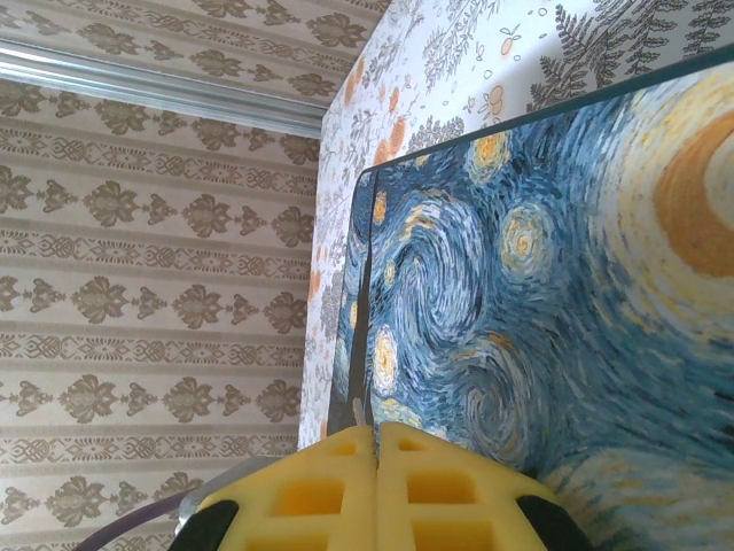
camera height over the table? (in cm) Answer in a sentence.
The camera is at 13.0 centimetres.

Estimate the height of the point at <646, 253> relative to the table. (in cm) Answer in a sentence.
Its height is 7.2 centimetres.

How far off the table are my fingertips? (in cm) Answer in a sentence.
I'd estimate 9.5 centimetres.

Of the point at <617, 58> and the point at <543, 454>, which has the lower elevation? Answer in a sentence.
The point at <617, 58> is lower.

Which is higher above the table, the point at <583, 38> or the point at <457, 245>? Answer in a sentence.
The point at <457, 245> is higher.

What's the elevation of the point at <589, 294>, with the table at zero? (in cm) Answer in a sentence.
It's 7.2 centimetres up.

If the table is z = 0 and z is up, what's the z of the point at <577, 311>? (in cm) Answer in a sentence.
Its height is 7.2 centimetres.

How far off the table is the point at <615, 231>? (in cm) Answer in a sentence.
It's 7.2 centimetres up.

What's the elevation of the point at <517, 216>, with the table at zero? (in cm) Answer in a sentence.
It's 7.3 centimetres up.

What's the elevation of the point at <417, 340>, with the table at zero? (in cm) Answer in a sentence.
It's 7.5 centimetres up.

